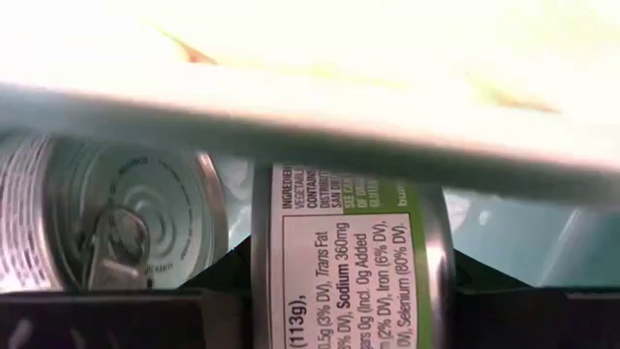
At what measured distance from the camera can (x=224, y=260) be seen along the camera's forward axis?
0.230ft

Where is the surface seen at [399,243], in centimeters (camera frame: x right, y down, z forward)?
(1.8, 1.3, 6.1)

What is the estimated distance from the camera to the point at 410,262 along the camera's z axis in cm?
6.0

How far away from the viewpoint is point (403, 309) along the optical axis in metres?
0.06

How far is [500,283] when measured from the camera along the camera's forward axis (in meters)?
0.06

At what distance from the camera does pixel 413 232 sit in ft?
0.20

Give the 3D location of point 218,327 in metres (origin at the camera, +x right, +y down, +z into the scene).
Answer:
(-0.012, 0.020, 0.042)

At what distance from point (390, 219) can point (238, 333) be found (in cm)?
3.4

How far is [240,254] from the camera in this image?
0.07 metres

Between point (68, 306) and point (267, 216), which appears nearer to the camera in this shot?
point (68, 306)

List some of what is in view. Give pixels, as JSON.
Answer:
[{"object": "white-and-green nutrition label", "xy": [340, 252]}]

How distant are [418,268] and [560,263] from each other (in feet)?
0.49

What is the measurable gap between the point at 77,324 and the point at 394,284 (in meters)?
0.05

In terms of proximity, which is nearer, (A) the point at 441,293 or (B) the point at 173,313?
(B) the point at 173,313

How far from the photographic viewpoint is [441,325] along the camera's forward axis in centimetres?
5.8

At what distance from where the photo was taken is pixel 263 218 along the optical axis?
0.06 metres

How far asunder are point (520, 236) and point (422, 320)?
131mm

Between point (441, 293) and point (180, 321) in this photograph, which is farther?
point (441, 293)
